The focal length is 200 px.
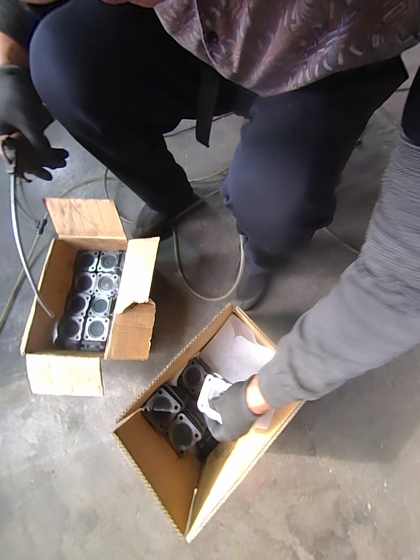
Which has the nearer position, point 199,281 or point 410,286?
point 410,286

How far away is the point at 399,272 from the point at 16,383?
37.67 inches

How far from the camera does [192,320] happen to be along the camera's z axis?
0.677m

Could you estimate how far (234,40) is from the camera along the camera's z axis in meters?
0.203

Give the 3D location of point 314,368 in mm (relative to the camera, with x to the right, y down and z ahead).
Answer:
(126, 107, 246)

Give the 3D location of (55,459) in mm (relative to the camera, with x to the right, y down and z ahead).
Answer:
(-449, 522, 591)

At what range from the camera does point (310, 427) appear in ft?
1.933

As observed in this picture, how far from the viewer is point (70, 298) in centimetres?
61.1

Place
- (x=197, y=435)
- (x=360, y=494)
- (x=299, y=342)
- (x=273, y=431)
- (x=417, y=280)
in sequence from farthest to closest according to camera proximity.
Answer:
(x=360, y=494)
(x=197, y=435)
(x=273, y=431)
(x=299, y=342)
(x=417, y=280)

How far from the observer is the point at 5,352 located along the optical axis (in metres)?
0.653

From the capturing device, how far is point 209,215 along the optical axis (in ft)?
2.422

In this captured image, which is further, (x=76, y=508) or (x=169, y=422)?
(x=76, y=508)

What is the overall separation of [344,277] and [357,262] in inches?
0.95

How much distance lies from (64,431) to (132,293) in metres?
0.490

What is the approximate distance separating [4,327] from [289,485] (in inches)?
38.53

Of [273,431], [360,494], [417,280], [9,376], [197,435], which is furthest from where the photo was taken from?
[9,376]

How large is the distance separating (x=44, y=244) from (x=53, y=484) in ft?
2.358

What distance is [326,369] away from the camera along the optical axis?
238 mm

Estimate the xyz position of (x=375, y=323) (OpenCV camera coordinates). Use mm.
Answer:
(163, 43, 201)

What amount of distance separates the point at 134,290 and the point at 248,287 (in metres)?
0.334

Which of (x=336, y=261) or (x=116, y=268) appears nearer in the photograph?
(x=116, y=268)

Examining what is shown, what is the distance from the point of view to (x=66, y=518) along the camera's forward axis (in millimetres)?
554

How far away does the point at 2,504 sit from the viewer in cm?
56.5
